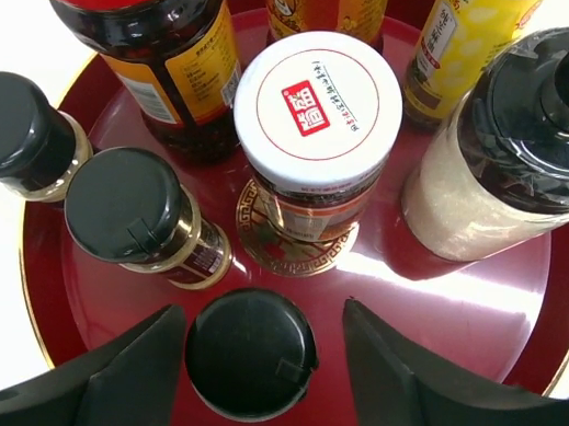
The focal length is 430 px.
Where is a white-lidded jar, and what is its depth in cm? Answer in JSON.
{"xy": [316, 105], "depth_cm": 15.6}
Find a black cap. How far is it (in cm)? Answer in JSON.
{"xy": [505, 144], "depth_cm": 13.3}
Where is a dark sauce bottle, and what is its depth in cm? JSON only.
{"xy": [161, 55], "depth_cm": 16.0}
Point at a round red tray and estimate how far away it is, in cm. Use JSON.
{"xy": [474, 297], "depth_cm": 23.2}
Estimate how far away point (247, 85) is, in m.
0.159
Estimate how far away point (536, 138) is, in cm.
13.0
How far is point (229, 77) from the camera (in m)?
0.200
